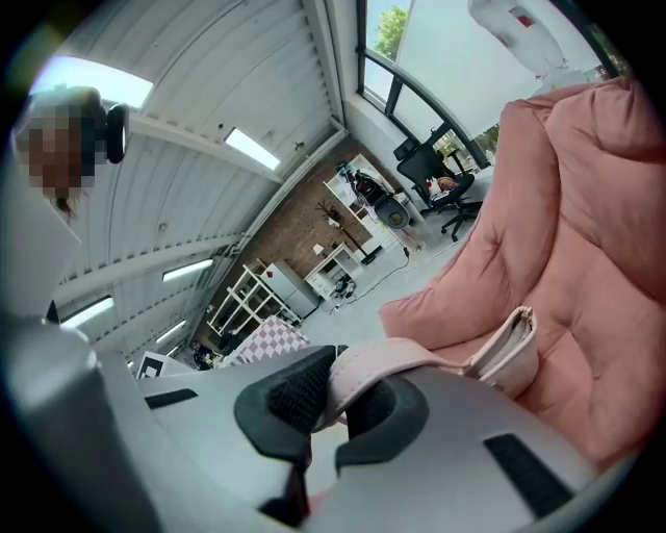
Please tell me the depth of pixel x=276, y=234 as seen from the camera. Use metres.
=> 4.184 metres.
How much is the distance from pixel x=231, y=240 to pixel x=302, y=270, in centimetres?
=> 216.7 centimetres.
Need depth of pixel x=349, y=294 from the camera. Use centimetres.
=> 312.8 centimetres.
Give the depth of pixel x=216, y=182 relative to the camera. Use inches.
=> 84.8 inches.
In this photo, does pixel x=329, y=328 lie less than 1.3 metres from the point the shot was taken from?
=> No.
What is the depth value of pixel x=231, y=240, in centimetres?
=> 387.8 centimetres.
